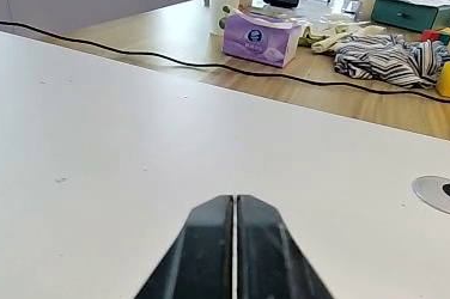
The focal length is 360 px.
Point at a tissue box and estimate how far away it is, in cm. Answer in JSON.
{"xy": [254, 37], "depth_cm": 64.8}
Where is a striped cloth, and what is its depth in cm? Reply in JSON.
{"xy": [384, 58], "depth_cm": 64.4}
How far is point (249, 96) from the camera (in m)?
0.459
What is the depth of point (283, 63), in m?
0.635
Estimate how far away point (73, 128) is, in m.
0.351
